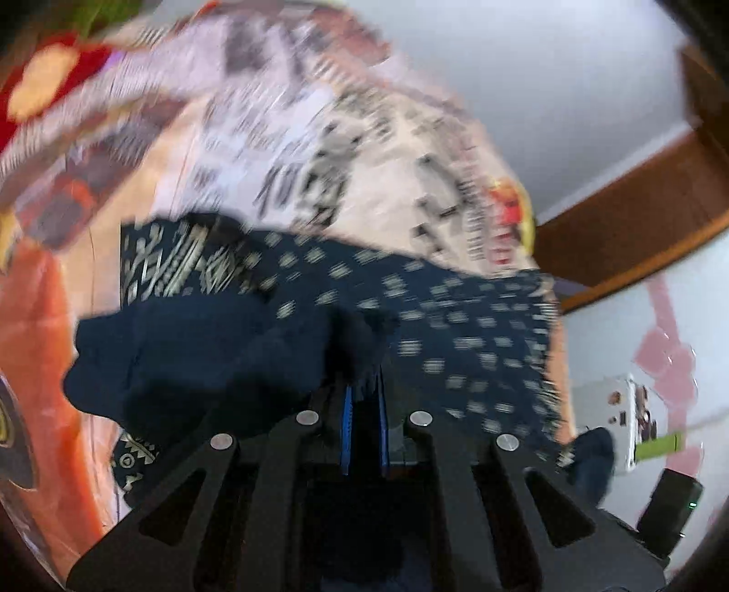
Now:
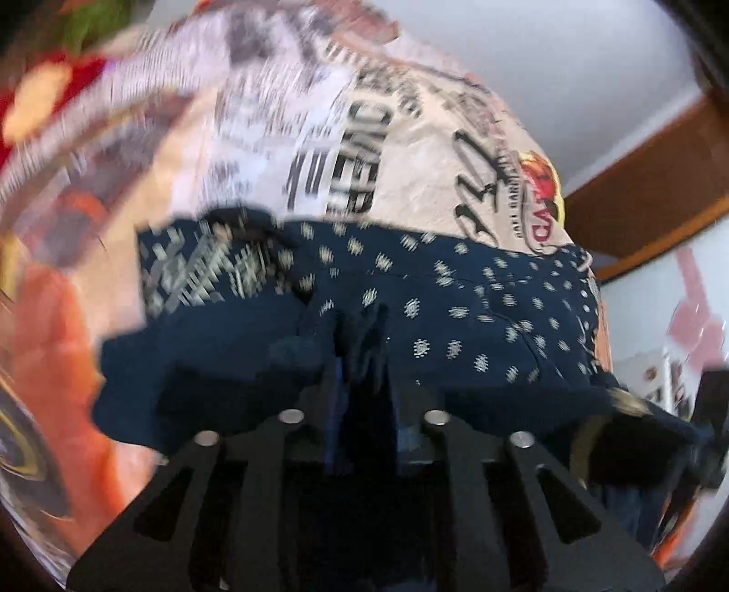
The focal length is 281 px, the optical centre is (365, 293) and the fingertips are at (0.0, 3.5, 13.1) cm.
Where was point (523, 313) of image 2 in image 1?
[470, 330]
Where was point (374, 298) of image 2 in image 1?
[330, 301]
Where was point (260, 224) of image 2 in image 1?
[232, 230]
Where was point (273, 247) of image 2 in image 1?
[241, 250]
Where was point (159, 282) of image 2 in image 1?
[137, 273]
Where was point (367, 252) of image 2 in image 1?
[327, 260]
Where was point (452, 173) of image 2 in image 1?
[415, 194]
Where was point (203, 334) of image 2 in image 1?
[172, 325]
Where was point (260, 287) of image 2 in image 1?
[226, 285]
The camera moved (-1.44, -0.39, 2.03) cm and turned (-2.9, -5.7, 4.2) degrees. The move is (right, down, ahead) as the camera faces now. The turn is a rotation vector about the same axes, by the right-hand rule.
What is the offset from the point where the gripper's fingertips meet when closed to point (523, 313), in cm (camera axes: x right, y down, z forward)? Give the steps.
Same point in image 1: (470, 330)
Lens distortion: too large to triangulate
Depth ≈ 19.7 cm
Right of the camera ≈ 12.5 cm
Down from the camera ≈ 1.6 cm
From the fingertips = (right, down, depth) - fingertips = (12.5, 1.6, 19.7) - (0.0, 3.5, 13.1) = (12.5, -1.9, 6.6) cm
Between the fingers? no
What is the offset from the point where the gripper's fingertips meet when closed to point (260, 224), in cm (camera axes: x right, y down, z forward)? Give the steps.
Same point in image 1: (232, 230)
Lens distortion: too large to triangulate
Depth ≈ 17.6 cm
Right of the camera ≈ -7.1 cm
Down from the camera ≈ -4.7 cm
From the fingertips = (right, down, depth) - fingertips = (-7.1, -4.7, 17.6) - (0.0, 3.5, 13.1) = (-7.1, -8.2, 4.5) cm
Between the fingers? no
